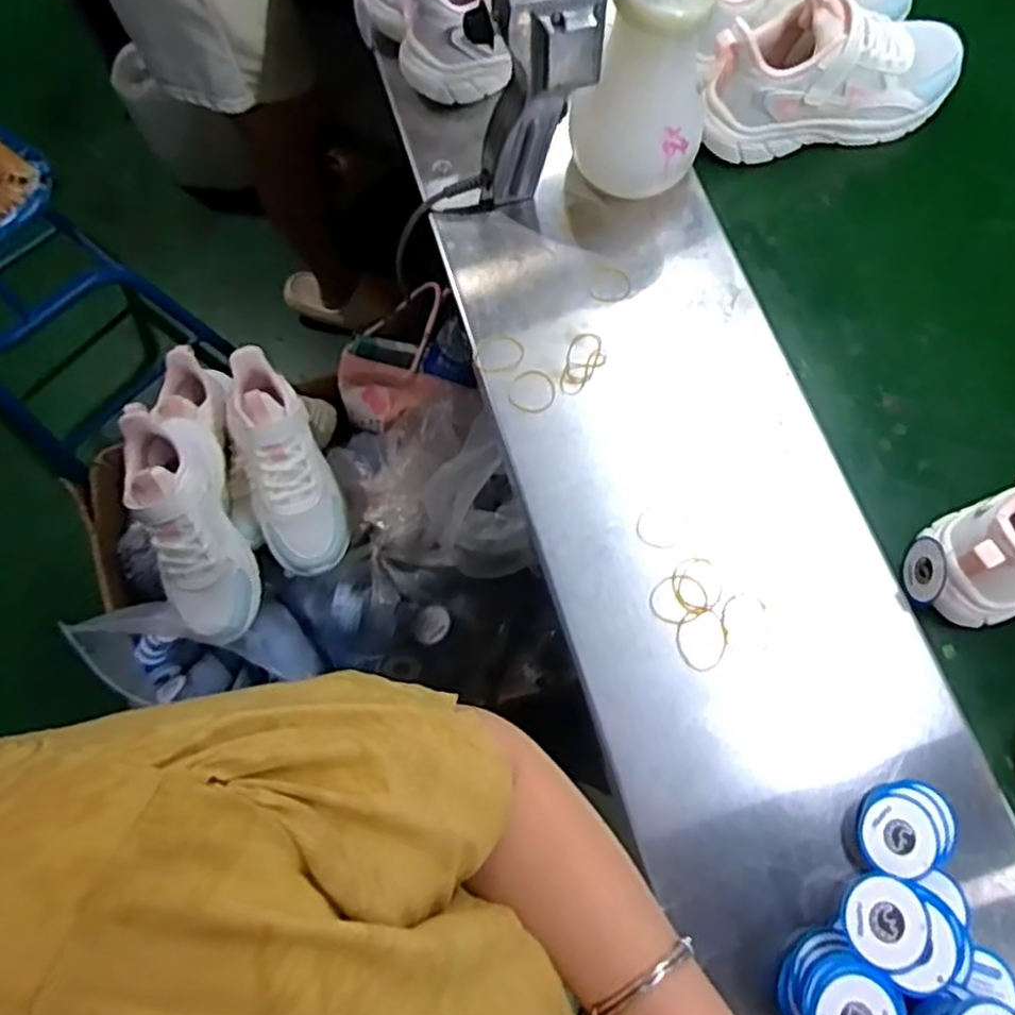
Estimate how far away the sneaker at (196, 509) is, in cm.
82.0
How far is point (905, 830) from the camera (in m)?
0.462
